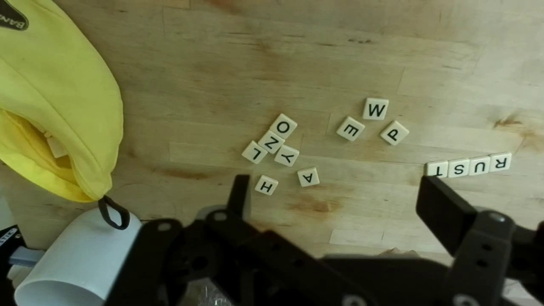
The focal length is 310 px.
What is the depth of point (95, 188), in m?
0.26
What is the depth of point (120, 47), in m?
0.25
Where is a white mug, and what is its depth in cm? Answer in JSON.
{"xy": [70, 279], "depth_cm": 24.6}
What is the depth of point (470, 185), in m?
0.31
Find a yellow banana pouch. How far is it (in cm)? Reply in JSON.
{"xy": [61, 103], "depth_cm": 23.0}
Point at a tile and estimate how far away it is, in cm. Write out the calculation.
Position in the image: (350, 130)
Edges: (344, 138), (356, 120)
Span in the image = sqrt((356 - 344)**2 + (138 - 120)**2) = 22 px
Real span ~ 1.8 cm
Distance = focal length * real span / span in the image = 310 * 1.8 / 22 = 25.4 cm
